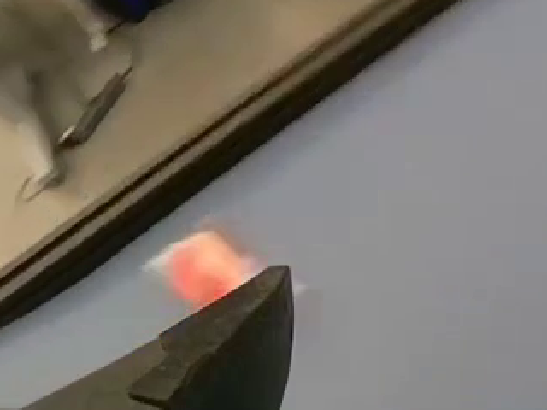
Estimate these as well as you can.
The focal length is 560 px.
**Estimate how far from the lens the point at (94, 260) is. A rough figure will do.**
I'd say 284 millimetres.

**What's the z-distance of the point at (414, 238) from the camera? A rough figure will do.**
Around 219 millimetres.

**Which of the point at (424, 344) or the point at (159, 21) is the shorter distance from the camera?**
The point at (424, 344) is closest.

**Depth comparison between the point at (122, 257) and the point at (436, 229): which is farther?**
The point at (122, 257) is the farther one.

